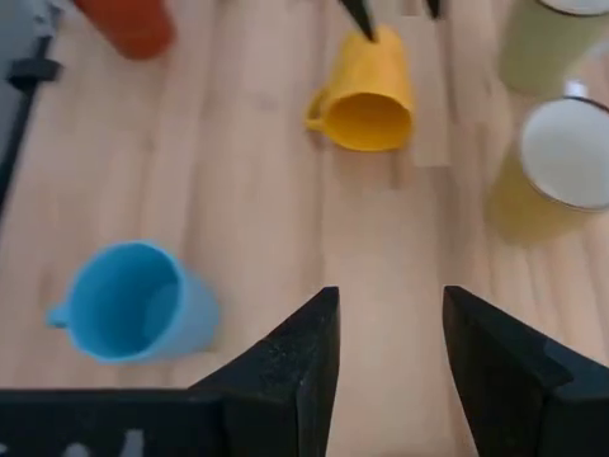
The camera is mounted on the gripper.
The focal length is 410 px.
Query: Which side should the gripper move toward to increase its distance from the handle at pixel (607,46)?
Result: Left.
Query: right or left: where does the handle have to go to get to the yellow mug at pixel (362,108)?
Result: Left.
